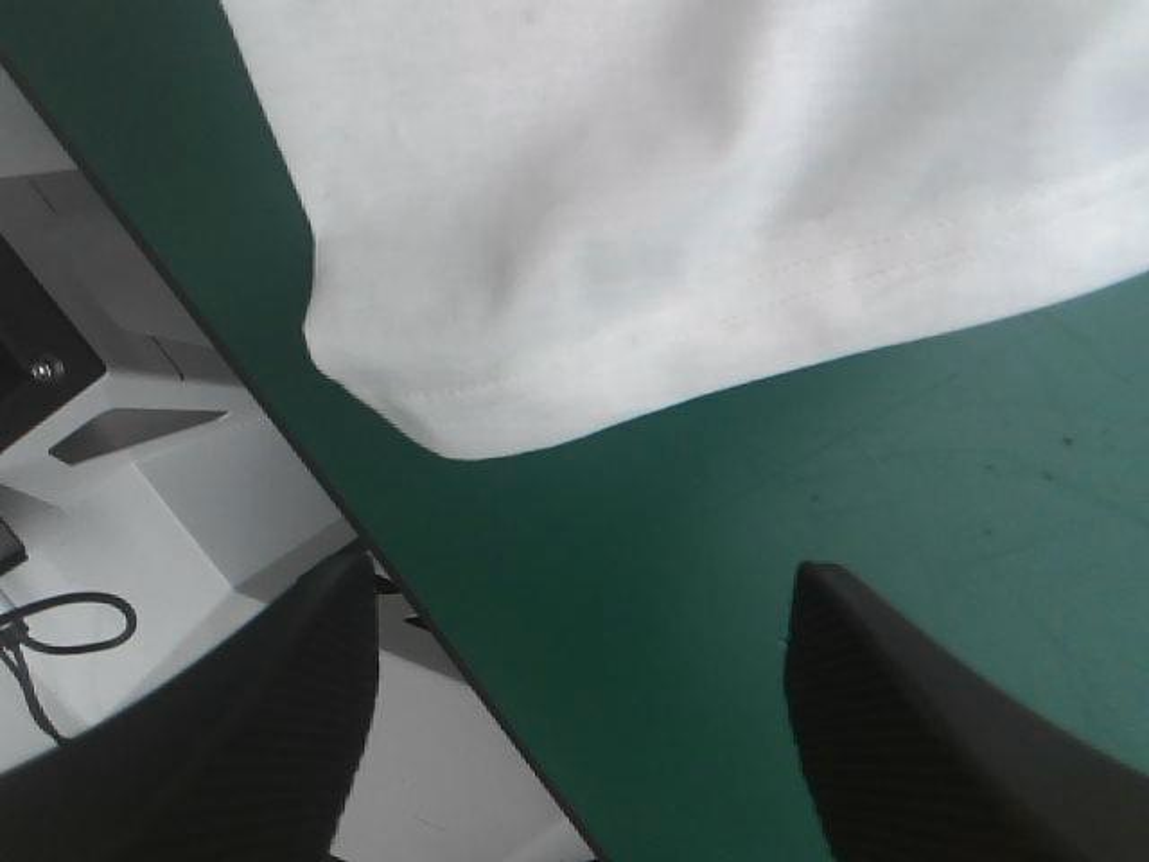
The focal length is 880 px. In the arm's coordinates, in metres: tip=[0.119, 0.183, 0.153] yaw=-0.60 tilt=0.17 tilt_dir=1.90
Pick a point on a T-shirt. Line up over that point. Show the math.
T-shirt: at (593, 214)
Spot straight below the gripper: (626, 448)
Gap right in the image ≈ -0.007 m
Gap up in the image ≈ 0.051 m
Image right, in the arm's axes = (cos(yaw), sin(yaw)) = (cos(-0.60), sin(-0.60)) = (0.825, -0.565)
Image up, in the arm's axes = (-sin(yaw), cos(yaw)) = (0.565, 0.825)
Move = gap right × image right + gap up × image up = -0.007 × (0.825, -0.565) + 0.051 × (0.565, 0.825) = (0.023, 0.046) m
Target = tip + move = (0.119, 0.183) + (0.023, 0.046) = (0.142, 0.229) m
Distance to move = √(0.023² + 0.046²) = 0.051 m
Lined up already (within 0.02 m)? 0.051 ≥ 0.02, so no
